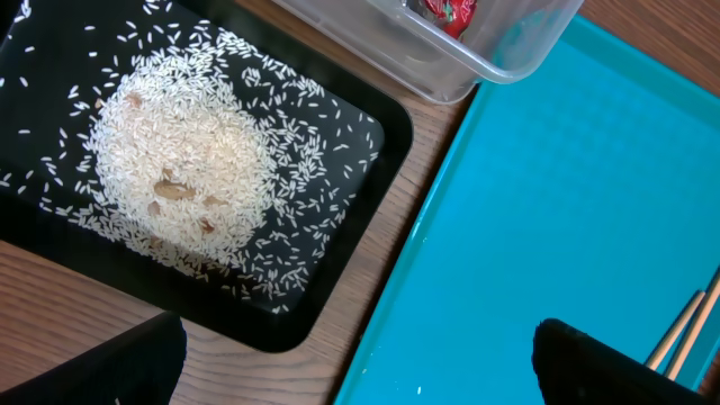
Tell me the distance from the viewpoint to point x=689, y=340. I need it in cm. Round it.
It's about 33 cm away.

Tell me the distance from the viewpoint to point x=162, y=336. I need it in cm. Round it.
It's about 8 cm away.

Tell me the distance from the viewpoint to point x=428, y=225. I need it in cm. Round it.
It's about 28 cm away.

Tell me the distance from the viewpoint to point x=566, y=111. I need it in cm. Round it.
It's about 29 cm away.

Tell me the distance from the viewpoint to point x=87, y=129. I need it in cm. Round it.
It's about 24 cm away.

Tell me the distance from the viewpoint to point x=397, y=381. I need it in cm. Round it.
It's about 30 cm away.

